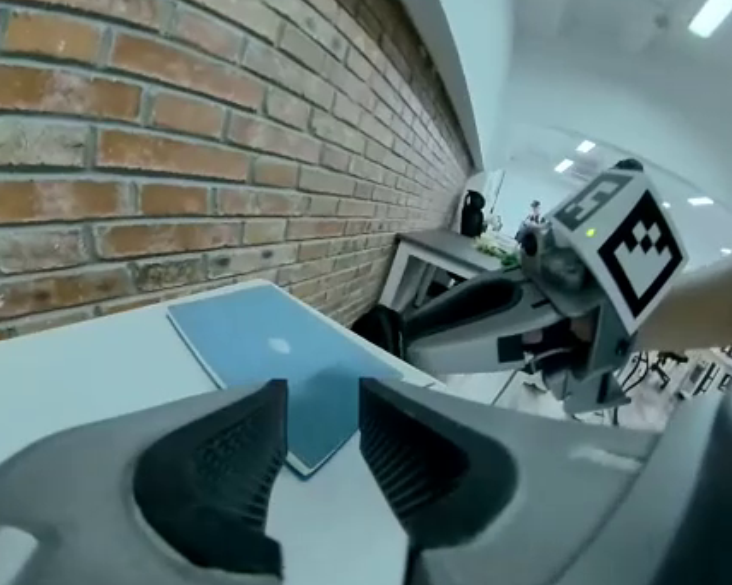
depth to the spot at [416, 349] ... 179 mm
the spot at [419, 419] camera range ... 82 mm
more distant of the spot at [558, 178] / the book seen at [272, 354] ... the spot at [558, 178]
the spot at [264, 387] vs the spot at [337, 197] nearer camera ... the spot at [264, 387]
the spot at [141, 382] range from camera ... 155 mm
